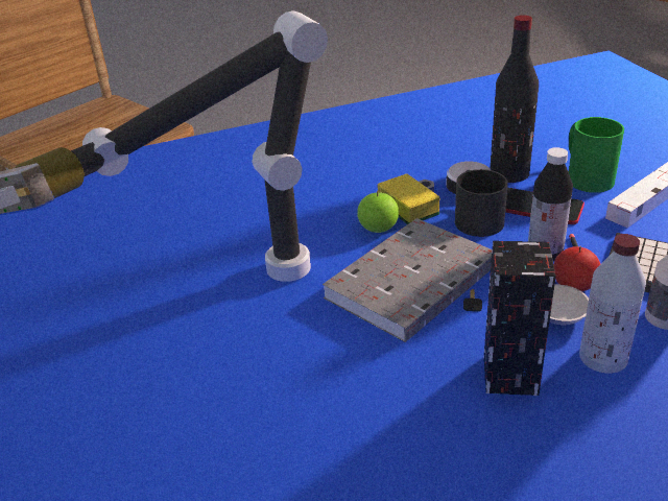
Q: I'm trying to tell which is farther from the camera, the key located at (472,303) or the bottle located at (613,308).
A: the key
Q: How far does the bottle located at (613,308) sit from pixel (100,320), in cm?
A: 73.7cm
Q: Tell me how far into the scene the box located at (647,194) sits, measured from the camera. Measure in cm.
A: 128.9cm
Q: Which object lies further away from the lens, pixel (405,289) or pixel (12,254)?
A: pixel (12,254)
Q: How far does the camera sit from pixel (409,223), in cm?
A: 126.9cm
